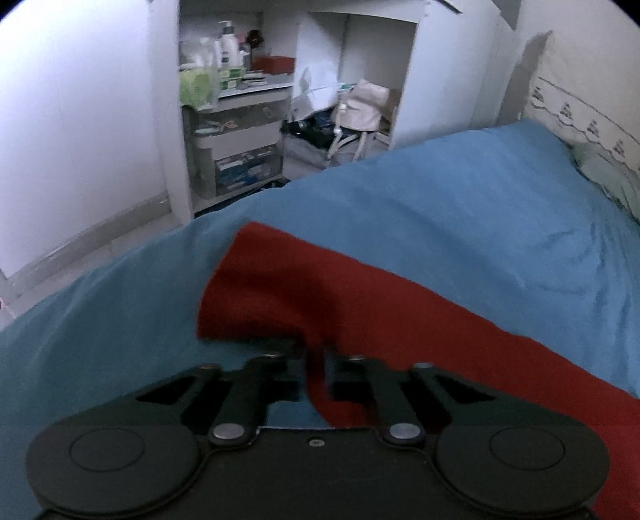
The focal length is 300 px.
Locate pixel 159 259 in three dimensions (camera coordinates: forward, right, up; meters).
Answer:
(0.189, -0.111, 0.014)

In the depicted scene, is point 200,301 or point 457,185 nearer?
point 200,301

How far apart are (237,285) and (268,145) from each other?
0.783 m

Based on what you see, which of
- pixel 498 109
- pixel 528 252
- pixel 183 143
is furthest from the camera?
pixel 498 109

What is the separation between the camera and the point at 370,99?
653mm

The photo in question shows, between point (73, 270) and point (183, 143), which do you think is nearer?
point (183, 143)

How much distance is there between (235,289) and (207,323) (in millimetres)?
26

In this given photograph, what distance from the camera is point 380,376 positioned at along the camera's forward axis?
91 millimetres

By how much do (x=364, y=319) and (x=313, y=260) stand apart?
47 millimetres

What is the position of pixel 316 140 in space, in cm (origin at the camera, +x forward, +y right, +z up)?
(77.2, -0.4, 38.5)

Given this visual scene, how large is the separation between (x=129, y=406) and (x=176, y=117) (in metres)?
0.735

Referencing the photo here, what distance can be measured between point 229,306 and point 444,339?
12.6 centimetres

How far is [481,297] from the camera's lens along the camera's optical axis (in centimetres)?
20.8

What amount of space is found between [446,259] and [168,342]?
211 mm

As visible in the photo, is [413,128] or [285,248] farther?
[413,128]

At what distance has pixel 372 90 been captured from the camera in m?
0.631

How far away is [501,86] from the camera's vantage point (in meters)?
1.020

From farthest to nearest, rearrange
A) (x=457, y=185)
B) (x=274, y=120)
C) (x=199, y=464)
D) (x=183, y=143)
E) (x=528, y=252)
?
(x=274, y=120)
(x=183, y=143)
(x=457, y=185)
(x=528, y=252)
(x=199, y=464)

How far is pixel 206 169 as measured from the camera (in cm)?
75.9

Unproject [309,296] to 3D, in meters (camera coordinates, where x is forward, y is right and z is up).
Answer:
(0.166, -0.005, -0.010)

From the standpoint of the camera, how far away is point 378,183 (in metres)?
0.289

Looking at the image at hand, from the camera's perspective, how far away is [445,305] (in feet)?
0.596

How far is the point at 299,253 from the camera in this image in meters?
0.185
